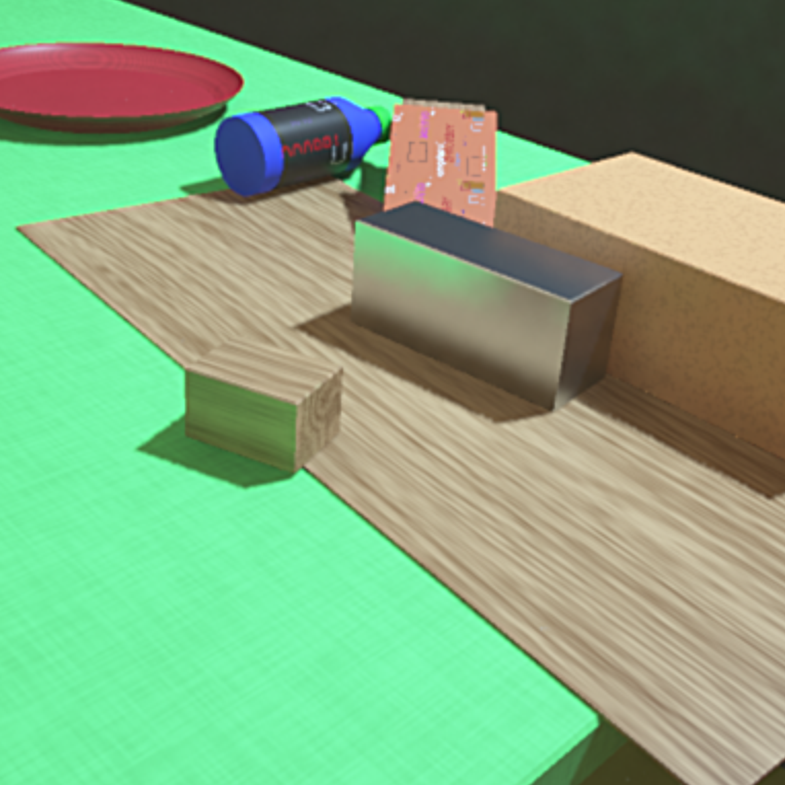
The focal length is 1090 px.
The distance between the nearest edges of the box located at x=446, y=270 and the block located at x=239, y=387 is 88 mm.
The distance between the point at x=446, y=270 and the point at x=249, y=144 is 255 mm.
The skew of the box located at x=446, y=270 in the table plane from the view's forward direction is 52 degrees.
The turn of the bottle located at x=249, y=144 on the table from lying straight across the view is 47 degrees.
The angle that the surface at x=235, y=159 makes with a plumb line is 0 degrees.
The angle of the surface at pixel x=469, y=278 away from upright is 1 degree.
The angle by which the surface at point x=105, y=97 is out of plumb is 90 degrees.
